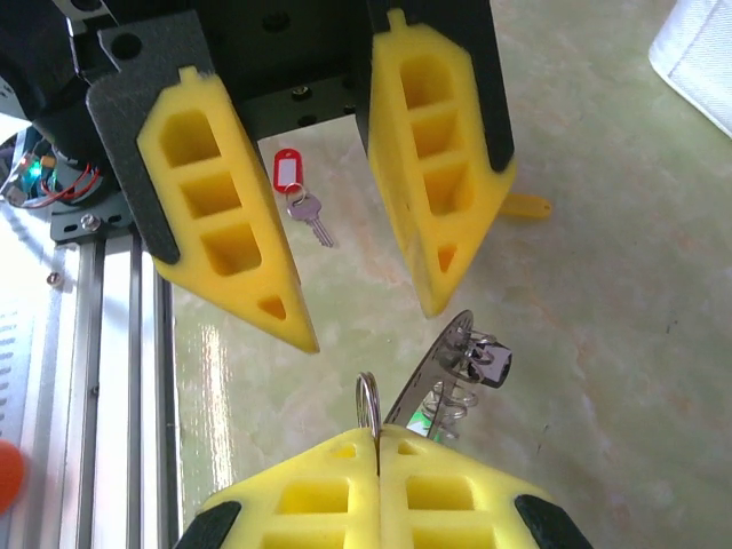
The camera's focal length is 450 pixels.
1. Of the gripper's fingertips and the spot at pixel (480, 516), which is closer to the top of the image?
the gripper's fingertips
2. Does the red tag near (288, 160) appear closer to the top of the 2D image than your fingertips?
yes
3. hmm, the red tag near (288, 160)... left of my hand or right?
left
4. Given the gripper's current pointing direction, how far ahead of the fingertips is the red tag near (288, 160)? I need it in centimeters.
30.9
